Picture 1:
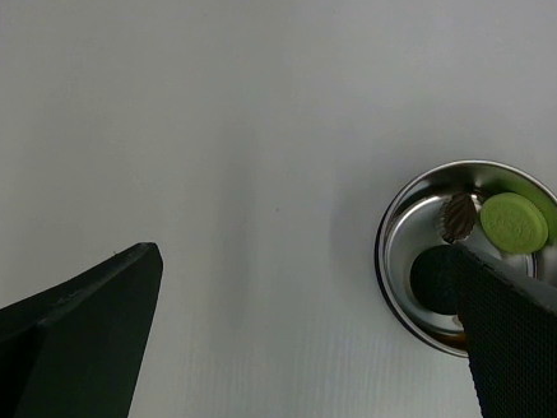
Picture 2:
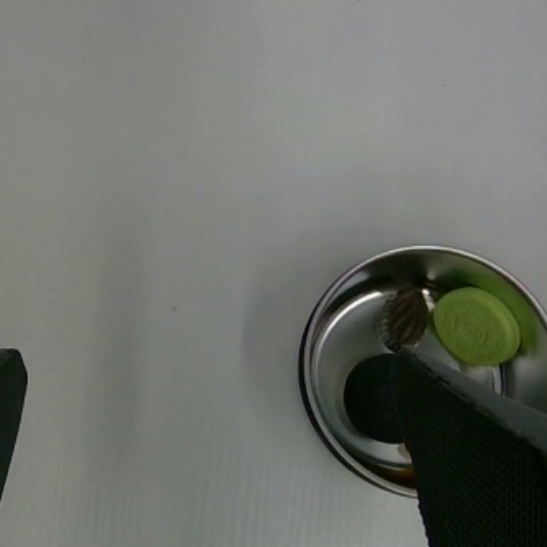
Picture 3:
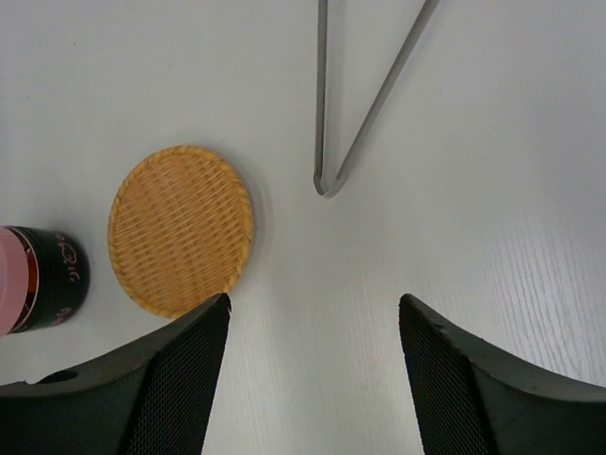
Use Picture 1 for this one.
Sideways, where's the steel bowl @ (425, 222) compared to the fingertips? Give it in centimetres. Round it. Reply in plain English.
For the steel bowl @ (425, 222): 9 centimetres right.
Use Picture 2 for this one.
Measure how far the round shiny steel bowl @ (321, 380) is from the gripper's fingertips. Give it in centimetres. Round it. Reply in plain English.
21 centimetres.
